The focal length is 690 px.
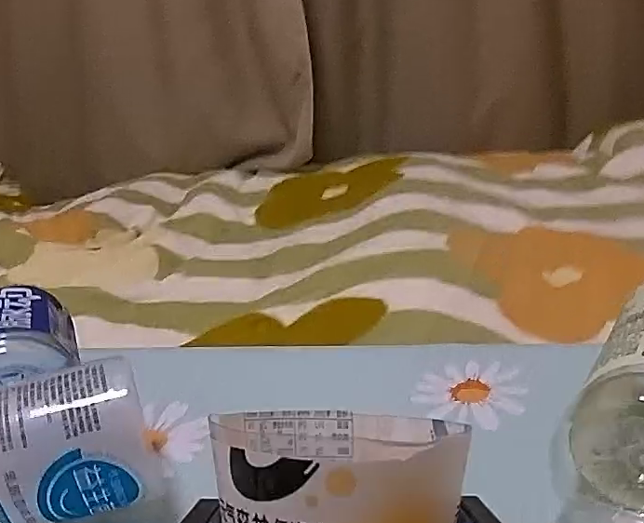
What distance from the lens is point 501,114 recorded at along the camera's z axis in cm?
140.8

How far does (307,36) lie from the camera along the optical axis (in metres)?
1.323

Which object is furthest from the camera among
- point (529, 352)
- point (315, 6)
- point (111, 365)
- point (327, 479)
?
point (315, 6)

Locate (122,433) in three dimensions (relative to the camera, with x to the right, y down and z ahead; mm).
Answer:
(-71, 60, 234)

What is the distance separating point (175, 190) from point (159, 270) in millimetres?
397

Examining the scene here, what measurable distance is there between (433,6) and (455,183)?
0.507 metres

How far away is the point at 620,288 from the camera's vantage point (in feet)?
2.475

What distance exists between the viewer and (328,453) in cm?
11.0

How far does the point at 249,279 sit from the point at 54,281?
28.2cm

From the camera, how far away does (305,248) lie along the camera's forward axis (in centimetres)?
95.5

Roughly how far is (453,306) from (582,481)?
0.470m

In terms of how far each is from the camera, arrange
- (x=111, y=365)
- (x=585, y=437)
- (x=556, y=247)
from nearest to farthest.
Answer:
(x=585, y=437) < (x=111, y=365) < (x=556, y=247)

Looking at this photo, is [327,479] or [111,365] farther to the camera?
[111,365]

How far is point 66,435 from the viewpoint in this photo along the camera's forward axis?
0.229m

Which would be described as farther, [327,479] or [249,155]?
[249,155]

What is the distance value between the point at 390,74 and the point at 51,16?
756mm

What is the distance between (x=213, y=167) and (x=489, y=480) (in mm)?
1251

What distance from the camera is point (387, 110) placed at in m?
1.437

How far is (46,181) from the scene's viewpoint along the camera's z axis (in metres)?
1.590

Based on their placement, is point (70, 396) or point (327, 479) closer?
point (327, 479)

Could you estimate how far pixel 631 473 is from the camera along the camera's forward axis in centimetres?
21.0

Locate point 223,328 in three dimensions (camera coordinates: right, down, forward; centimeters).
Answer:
(-11.4, 7.6, 79.8)

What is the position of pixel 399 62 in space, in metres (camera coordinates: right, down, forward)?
(0.158, -0.414, 1.394)
